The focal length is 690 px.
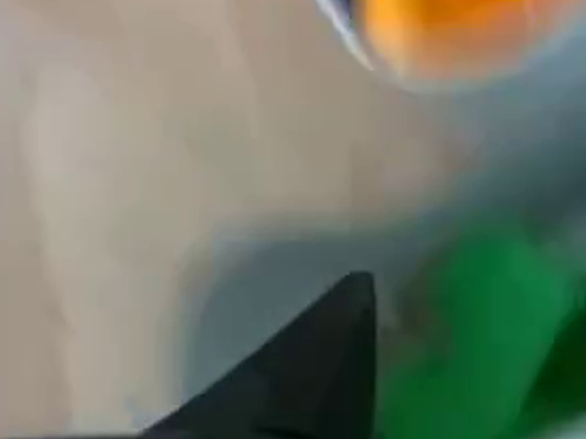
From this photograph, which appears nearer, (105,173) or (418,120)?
(418,120)

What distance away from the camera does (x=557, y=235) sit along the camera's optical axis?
0.516ft

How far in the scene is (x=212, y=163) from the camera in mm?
214

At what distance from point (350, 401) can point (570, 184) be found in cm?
10.3

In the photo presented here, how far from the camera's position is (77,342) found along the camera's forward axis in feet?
0.724

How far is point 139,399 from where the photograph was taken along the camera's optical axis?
0.669 ft

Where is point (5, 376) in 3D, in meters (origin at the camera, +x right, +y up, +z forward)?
(-0.085, -0.047, 0.230)

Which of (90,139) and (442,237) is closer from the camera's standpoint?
(442,237)

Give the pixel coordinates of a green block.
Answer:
[469,374]

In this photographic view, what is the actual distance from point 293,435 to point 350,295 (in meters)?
0.036

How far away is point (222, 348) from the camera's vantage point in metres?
0.195

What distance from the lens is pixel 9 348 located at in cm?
23.3

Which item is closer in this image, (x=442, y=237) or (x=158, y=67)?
(x=442, y=237)

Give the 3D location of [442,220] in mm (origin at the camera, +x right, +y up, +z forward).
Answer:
(38, 0, 173)

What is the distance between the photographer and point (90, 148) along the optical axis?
0.240m

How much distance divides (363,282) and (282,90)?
11.7 centimetres

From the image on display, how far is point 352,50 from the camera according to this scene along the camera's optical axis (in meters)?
0.201

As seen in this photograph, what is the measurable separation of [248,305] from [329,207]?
0.035 m
